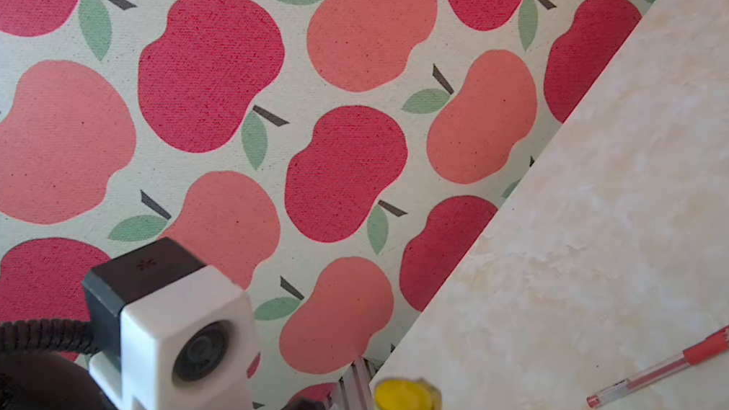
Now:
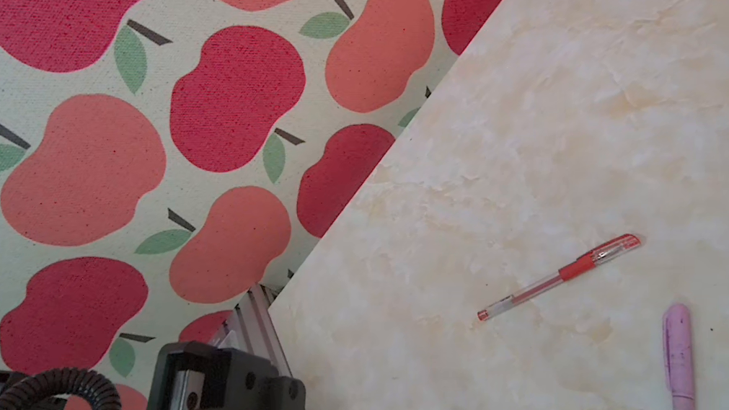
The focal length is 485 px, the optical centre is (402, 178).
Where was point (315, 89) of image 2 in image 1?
[417, 162]
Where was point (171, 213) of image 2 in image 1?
[283, 281]
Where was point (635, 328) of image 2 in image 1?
out of view
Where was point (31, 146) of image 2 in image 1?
[172, 217]
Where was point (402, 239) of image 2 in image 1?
[504, 313]
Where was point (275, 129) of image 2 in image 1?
[379, 201]
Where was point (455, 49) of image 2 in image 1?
[558, 117]
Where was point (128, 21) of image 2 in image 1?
[254, 106]
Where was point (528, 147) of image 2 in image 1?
[642, 212]
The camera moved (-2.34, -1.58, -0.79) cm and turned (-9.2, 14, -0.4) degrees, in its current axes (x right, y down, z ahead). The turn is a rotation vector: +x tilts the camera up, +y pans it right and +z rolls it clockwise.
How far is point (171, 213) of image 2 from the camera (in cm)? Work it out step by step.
Same point in image 1: (283, 281)
Lens distortion: small
Corrected for the turn = (283, 281) rotated by (9.2, -14, 0.4) degrees = (150, 206)
Disparity in x = 150 - 171 = -21 px
Pixels from centre = 150 - 402 = -252 px
Depth = (focal length × move right - pixels from centre × move ahead) / disparity = (485 × (-2.34) - (-252) × (-0.79)) / (-21) = (-1134.9 - 199.08) / (-21) = -1333.98 / (-21) = 63.5 cm
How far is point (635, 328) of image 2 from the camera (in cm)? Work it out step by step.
Same point in image 1: out of view, so can't triangulate
Estimated depth ≈ 36.3 cm
